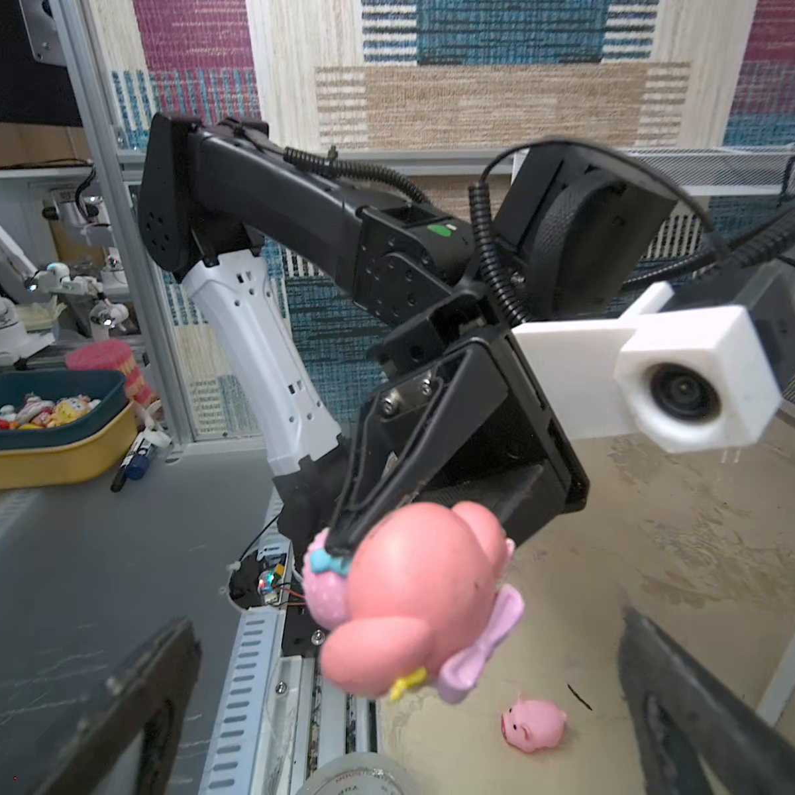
In reality, the pink toy at (532, 724) is 0.047 m wide.
From the viewpoint of this photo, the pink toy at (532, 724) is 0.344 m away.
